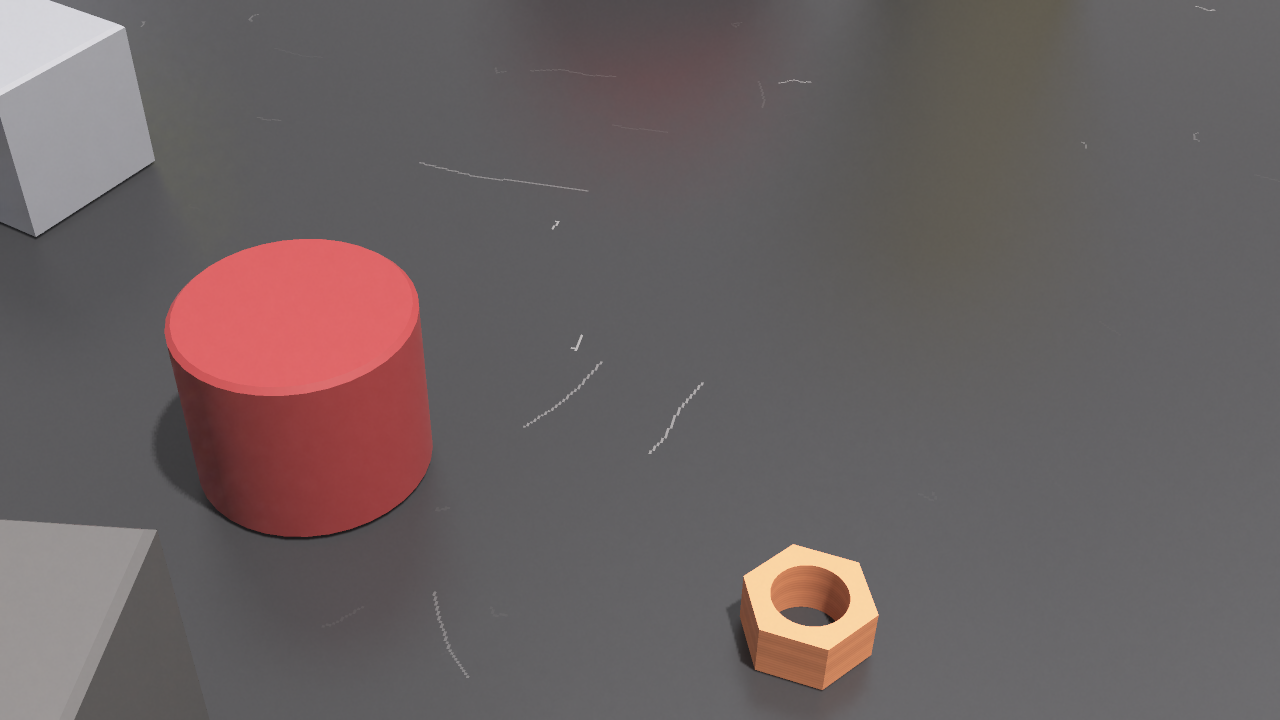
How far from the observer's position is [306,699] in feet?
0.635

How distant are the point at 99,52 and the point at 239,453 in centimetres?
10.1

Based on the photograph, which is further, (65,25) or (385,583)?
(65,25)

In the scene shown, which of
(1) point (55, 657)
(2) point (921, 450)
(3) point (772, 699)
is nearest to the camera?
(1) point (55, 657)

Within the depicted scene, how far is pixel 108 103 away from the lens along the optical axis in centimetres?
27.3

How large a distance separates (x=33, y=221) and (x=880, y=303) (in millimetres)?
151

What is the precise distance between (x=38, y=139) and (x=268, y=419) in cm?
9.6

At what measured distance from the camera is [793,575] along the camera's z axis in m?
0.202

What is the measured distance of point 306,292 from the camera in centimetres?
21.2

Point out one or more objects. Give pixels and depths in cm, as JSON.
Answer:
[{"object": "nut", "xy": [817, 591], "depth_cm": 20.4}]

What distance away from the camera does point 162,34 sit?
32.9 cm

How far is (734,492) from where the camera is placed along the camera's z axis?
22.4 cm

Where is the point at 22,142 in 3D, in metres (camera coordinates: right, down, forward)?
(-0.107, -0.038, 0.259)

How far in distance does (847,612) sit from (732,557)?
0.077 ft

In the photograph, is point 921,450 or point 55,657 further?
point 921,450

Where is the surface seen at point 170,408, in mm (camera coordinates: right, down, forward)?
(-74, 8, 236)

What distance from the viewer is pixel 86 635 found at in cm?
12.7

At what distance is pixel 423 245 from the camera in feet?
0.887
